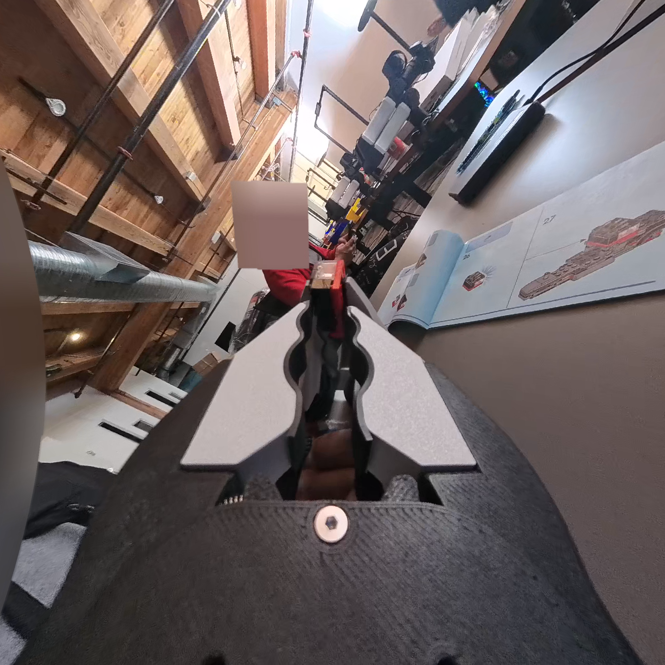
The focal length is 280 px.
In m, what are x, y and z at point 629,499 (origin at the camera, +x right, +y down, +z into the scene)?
(0.122, 0.069, 0.114)

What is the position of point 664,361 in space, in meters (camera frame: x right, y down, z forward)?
(0.152, 0.013, 0.128)

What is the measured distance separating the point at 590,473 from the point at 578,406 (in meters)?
0.034

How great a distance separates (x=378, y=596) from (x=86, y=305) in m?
4.997

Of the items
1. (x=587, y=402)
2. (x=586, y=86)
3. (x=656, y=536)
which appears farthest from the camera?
(x=586, y=86)

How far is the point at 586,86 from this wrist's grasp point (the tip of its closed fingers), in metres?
0.407

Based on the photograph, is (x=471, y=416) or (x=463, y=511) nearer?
(x=463, y=511)

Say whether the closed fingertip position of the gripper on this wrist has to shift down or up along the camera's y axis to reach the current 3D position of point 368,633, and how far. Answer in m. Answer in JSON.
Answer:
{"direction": "down", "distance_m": 0.057}

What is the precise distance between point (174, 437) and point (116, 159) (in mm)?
3712

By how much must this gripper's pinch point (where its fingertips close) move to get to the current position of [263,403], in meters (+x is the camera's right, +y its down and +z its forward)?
(-0.018, 0.035, -0.074)

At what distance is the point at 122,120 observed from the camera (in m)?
3.063

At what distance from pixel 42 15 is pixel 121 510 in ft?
12.151

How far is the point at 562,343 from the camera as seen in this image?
174 mm

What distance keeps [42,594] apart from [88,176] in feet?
14.084

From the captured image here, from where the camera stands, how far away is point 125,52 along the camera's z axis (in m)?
2.697

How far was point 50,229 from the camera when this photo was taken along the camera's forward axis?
2.898 m

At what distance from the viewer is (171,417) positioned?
0.074 metres

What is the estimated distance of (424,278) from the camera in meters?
0.333

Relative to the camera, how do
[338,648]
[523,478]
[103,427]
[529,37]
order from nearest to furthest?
[338,648], [523,478], [529,37], [103,427]

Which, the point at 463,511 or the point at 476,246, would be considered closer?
the point at 463,511

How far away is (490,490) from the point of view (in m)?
0.060

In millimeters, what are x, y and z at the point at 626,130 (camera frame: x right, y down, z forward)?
(233, -161, 222)

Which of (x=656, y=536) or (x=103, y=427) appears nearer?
(x=656, y=536)

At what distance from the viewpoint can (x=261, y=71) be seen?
474.8 cm

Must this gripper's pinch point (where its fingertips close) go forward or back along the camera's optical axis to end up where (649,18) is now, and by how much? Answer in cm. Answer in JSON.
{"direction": "forward", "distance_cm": 12.1}

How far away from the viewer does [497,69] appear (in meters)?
1.245

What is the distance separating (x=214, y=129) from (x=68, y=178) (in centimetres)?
277.0
